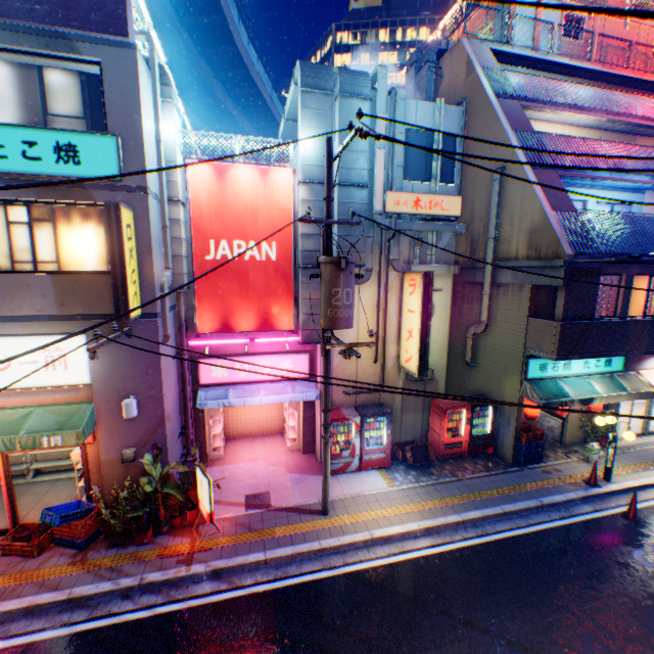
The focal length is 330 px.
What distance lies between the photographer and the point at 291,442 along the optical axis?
13.1m

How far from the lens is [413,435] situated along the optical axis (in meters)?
12.8

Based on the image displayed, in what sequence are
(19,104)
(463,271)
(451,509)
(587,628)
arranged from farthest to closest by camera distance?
1. (463,271)
2. (451,509)
3. (19,104)
4. (587,628)

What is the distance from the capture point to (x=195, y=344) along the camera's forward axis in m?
10.8

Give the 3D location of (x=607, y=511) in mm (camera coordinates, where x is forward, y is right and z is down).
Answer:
(9906, 8498, 5588)

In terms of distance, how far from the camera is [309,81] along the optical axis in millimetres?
9430

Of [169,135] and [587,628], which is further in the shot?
[169,135]

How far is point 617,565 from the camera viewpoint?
8.06 meters

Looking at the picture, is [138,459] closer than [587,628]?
No

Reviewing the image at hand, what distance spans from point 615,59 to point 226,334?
24.1 m

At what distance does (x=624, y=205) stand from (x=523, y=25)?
31.2ft

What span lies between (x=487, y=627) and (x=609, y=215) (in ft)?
41.1

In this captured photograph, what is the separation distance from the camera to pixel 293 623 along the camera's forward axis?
666cm

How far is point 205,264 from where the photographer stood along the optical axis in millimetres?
9766

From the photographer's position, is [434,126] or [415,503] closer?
[415,503]

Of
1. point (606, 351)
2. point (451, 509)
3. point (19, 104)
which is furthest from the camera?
point (606, 351)

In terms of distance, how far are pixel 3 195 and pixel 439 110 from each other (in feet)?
40.4

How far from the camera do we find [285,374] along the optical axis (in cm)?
1160

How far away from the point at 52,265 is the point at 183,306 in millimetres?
3124

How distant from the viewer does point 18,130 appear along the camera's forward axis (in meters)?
6.91

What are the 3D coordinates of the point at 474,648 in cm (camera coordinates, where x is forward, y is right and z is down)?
(626, 283, 615)

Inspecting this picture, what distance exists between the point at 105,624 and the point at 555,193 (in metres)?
16.6

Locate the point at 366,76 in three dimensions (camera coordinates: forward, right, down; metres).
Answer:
(9.89, 1.19, -7.59)
